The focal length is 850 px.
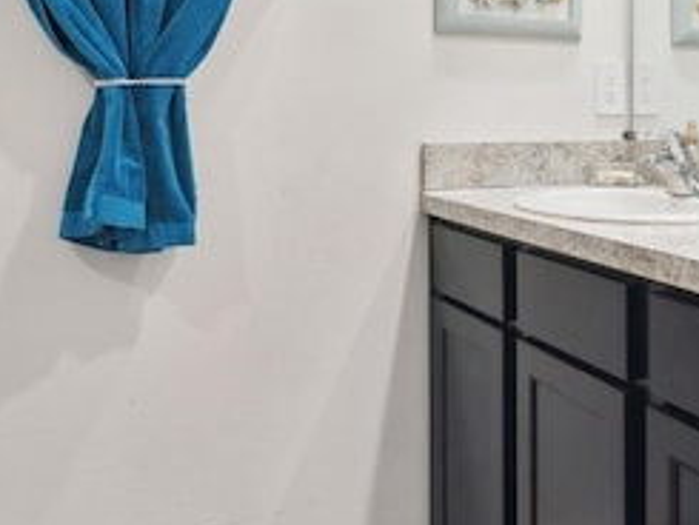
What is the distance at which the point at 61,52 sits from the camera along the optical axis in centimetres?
155

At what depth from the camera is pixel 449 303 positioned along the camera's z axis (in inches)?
69.9

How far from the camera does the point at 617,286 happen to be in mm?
1187

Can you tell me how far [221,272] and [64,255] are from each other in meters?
0.27

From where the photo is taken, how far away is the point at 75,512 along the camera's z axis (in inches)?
67.7

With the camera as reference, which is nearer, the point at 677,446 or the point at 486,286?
the point at 677,446

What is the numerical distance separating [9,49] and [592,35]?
47.6 inches

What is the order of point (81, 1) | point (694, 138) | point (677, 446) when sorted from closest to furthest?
point (677, 446)
point (81, 1)
point (694, 138)

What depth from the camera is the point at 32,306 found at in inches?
64.4

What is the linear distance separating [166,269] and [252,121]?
319 millimetres

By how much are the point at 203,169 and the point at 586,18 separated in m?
0.94

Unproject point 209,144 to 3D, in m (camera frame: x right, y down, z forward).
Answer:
(-0.26, -0.23, 1.67)

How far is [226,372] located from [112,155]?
1.61 ft

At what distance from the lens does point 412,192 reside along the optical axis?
1.82 m

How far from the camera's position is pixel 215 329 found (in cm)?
174

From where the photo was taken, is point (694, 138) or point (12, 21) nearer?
point (12, 21)

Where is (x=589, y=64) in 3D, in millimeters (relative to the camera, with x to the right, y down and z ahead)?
(566, -467, 1914)

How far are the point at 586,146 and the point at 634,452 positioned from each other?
90 cm

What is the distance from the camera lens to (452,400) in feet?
5.92

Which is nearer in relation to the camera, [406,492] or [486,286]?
[486,286]

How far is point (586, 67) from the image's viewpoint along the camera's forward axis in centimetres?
191

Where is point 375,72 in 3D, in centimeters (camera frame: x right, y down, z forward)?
(6, -40, 175)

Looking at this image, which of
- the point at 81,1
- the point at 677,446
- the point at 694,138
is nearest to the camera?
the point at 677,446
